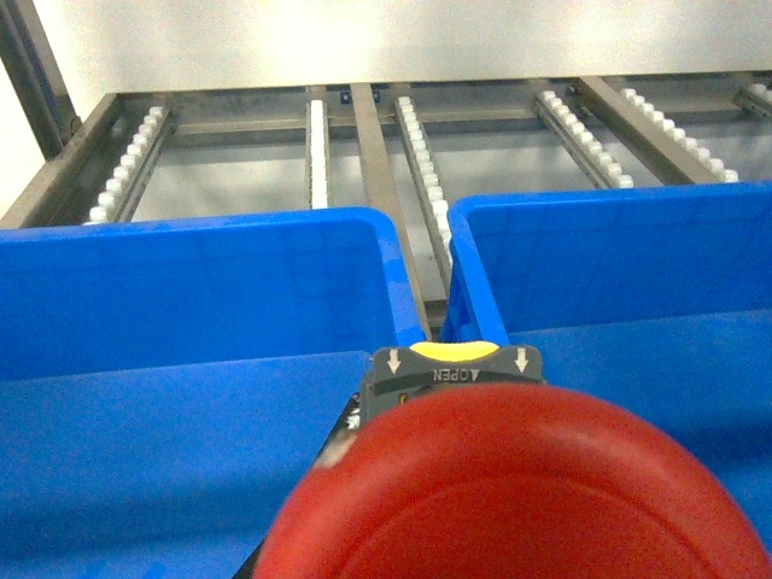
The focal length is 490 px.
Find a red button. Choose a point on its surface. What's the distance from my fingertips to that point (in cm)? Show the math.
Where the fingertips would meet: pixel (440, 414), depth ≈ 10.0 cm
Red button: pixel (507, 495), depth ≈ 6.9 cm
Forward = object depth - fingertip depth = 6.9 - 10.0 = -3.1 cm
Right of the fingertips ≈ 0.7 cm
Down from the fingertips ≈ 0.4 cm
Total distance = √(forward² + right² + down²) = √((-3.1)² + 0.7² + 0.4²) = 3.2 cm
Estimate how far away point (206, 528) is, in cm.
35.8
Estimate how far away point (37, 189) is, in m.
0.663
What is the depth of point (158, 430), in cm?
40.9
